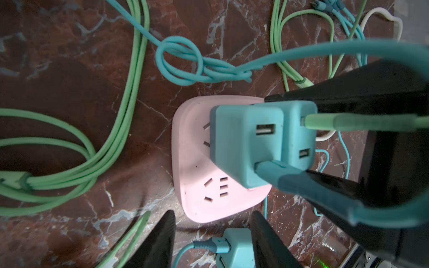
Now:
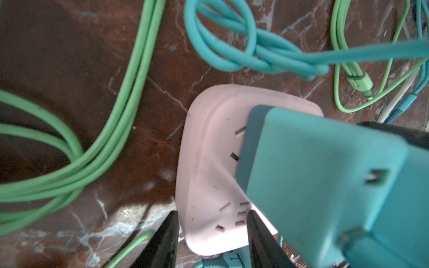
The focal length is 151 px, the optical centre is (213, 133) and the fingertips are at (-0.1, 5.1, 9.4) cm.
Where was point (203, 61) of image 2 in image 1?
[172, 83]
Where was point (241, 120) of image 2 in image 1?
[205, 118]
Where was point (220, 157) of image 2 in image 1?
[196, 146]
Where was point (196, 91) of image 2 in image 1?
[173, 105]
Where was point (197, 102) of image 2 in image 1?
[177, 113]
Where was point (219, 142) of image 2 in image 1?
[193, 136]
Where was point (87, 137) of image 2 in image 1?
[98, 143]
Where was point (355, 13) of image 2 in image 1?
[290, 37]
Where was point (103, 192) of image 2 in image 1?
[110, 185]
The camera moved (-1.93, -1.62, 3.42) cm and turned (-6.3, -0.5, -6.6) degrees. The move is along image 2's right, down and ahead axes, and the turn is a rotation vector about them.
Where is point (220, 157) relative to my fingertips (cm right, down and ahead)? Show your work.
Match in image 1: (196, 146)
Lens distortion: small
With the camera's turn undone = (196, 146) rotated by (6.3, 0.5, 6.6) degrees = (197, 127)
Shift in y = 127 - 157 = -30 px
Pixels from centre = 127 - 133 = -6 px
Depth = (focal length * move down - pixels from centre * move ahead) / shift = (151 * (-1.62) - (-6) * 3.42) / (-30) = (-244.62 - (-20.52)) / (-30) = -224.1 / (-30) = 7.5 cm
Right of the camera = (x - centre x) * depth / focal length = (220 - 213) * 7.5 / 151 = 0.3 cm
Down from the camera = (y - centre y) * depth / focal length = (157 - 133) * 7.5 / 151 = 1.2 cm
Offset = (right, down, depth) - fingertips = (0.3, 1.2, 7.5) - (-0.1, 5.1, 9.4) = (0.4, -3.9, -1.9) cm
Would closing now pinch that exact spot? no
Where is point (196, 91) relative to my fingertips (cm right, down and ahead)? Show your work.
Match in image 1: (173, 105)
Lens distortion: small
With the camera's turn undone = (173, 105) rotated by (6.3, 0.5, 6.6) degrees = (178, 83)
Shift in x = 178 - 196 = -18 px
Pixels from centre = 178 - 213 = -35 px
Depth = (focal length * move right - pixels from centre * move ahead) / shift = (151 * (-1.93) - (-35) * 3.42) / (-18) = (-291.43 - (-119.7)) / (-18) = -171.73 / (-18) = 9.5 cm
Right of the camera: about -1.1 cm
Down from the camera: about -2.4 cm
Offset = (right, down, depth) - fingertips = (-1.1, -2.4, 9.5) - (-0.1, 5.1, 9.4) = (-1.0, -7.5, 0.1) cm
Would closing now pinch that exact spot? no
